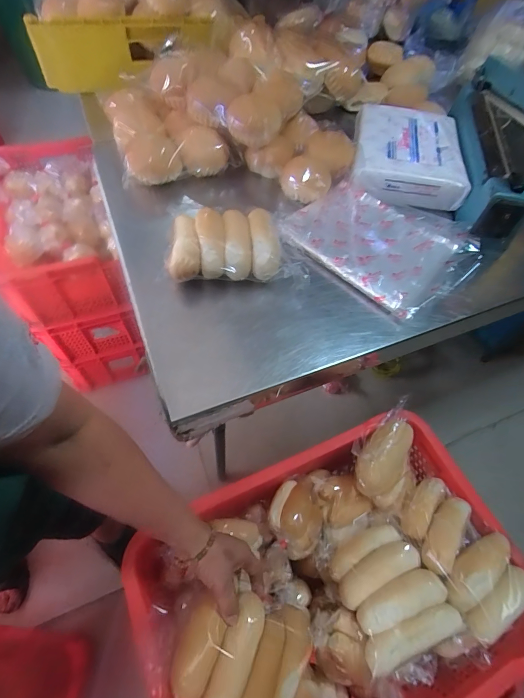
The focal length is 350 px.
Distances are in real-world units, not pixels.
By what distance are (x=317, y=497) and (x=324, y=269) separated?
0.380 metres

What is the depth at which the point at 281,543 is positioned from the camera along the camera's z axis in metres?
0.541

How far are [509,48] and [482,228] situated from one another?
76.8 cm

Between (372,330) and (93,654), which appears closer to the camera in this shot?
(372,330)

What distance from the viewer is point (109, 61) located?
76.9 centimetres

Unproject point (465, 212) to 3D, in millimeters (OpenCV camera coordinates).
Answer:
(352, -236, 610)

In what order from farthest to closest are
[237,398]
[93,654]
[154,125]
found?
[93,654] > [154,125] > [237,398]

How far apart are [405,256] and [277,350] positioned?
25.7 centimetres

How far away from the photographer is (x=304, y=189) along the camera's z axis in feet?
1.957

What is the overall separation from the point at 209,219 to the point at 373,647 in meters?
0.608

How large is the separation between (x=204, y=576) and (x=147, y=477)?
150mm

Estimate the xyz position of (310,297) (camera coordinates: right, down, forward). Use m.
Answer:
(0.070, -0.075, 0.512)

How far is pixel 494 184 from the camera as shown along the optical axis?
56.4 centimetres

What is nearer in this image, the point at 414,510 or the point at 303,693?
the point at 303,693

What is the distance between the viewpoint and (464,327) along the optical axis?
1.739ft

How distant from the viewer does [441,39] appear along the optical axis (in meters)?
1.165

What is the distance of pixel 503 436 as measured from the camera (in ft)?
4.061

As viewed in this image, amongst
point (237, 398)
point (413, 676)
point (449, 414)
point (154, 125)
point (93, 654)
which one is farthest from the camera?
point (449, 414)

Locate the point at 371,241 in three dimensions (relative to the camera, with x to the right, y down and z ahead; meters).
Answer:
(0.176, -0.172, 0.564)

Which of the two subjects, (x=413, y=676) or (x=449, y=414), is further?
(x=449, y=414)

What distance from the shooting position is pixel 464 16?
1105 mm

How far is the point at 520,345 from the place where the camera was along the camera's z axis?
4.673ft

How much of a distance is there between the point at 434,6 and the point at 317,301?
1160mm
